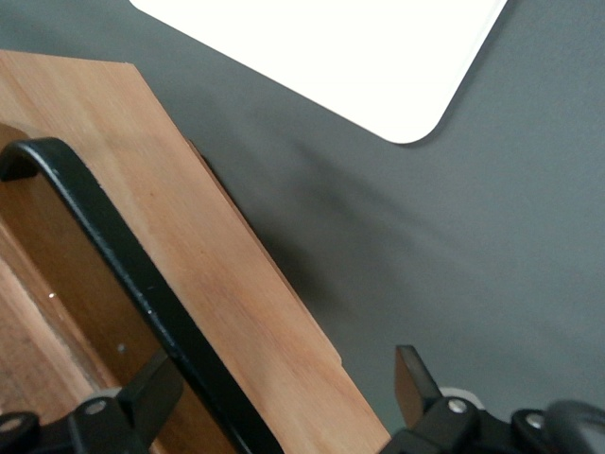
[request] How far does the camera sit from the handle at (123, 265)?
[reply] 131 millimeters
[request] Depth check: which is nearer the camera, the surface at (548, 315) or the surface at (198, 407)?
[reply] the surface at (198, 407)
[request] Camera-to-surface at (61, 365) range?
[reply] 149 millimeters
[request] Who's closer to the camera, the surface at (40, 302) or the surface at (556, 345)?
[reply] the surface at (40, 302)
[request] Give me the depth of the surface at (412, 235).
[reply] 366 millimeters
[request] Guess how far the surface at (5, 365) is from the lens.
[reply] 139 millimeters
